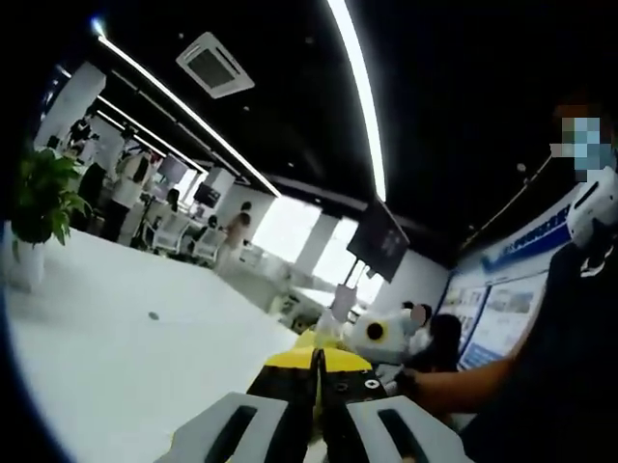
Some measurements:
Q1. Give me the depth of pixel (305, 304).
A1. 241.4 cm

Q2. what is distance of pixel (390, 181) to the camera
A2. 306.7 cm

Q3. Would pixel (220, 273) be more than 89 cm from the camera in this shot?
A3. yep

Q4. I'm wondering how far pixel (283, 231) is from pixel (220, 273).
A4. 425.8 cm

